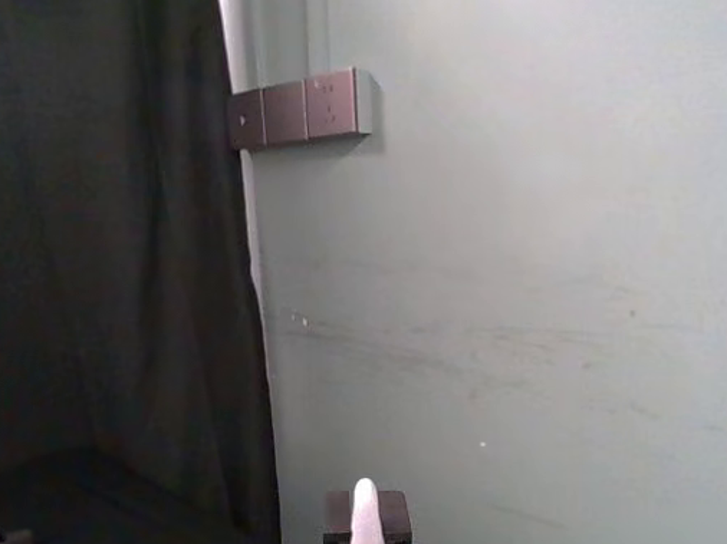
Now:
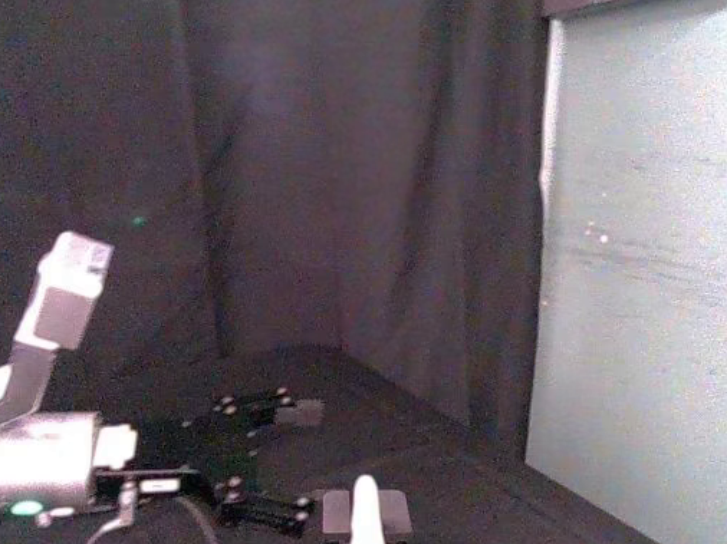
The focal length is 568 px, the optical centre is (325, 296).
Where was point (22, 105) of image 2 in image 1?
out of view
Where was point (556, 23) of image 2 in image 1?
[245, 154]
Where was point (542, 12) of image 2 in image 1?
[231, 145]
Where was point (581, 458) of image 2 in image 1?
[319, 502]
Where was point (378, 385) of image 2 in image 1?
[125, 481]
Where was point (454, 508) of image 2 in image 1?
out of view
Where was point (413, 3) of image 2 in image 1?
[119, 141]
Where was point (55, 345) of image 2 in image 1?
out of view
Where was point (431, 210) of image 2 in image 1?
[163, 311]
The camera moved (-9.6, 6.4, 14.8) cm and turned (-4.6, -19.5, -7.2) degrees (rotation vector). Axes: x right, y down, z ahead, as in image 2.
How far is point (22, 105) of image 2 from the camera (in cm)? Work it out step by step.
Same point in image 1: out of view, so can't triangulate
Depth ~ 67.0 cm
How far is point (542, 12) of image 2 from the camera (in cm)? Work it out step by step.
Same point in image 1: (231, 145)
Lens distortion: small
With the camera's turn undone = (231, 145) rotated by (4.6, 19.5, 7.2) degrees = (449, 95)
Disparity in x = 449 - 542 = -93 px
Pixels from centre = 449 - 325 = 124 px
Depth = (focal length * move right - pixels from centre * move ahead) / disparity = (568 * (-9.6) - 124 * 14.8) / (-93) = (-5452.8 - 1835.2) / (-93) = -7288 / (-93) = 78.4 cm
